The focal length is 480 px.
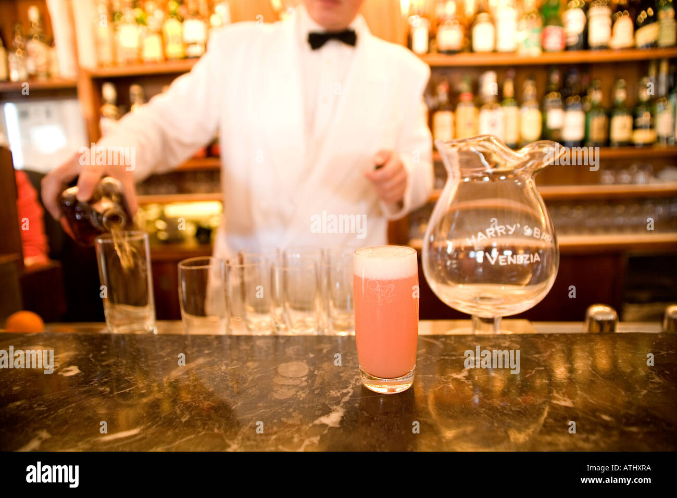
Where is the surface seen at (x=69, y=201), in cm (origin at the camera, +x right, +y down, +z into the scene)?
(-59, -10, 106)

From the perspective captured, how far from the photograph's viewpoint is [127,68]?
2621 millimetres

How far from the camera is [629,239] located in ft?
8.90

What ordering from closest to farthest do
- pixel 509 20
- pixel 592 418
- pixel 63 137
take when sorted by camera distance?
1. pixel 592 418
2. pixel 509 20
3. pixel 63 137

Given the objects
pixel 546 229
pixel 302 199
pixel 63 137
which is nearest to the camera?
pixel 546 229

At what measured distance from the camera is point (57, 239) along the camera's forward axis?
2709 mm

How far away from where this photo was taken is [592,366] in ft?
2.31

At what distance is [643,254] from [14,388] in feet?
9.60

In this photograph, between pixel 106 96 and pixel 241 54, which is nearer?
pixel 241 54

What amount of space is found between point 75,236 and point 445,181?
2190 mm

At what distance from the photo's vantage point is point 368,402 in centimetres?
62

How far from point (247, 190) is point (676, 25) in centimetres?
240

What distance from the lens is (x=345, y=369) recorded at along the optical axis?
73 cm

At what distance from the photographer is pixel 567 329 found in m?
1.32

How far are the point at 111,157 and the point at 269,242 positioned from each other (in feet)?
2.18

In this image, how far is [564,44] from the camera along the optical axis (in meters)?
2.56

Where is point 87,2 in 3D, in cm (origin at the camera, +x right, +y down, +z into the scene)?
(-136, -133, 261)

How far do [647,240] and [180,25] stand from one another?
283cm

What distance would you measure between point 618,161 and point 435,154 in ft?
3.68

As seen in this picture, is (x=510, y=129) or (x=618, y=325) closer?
(x=618, y=325)

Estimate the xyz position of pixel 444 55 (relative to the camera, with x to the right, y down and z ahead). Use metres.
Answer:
(0.56, -1.02, 2.54)

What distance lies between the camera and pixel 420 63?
74.9 inches

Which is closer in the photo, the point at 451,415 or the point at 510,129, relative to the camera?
the point at 451,415
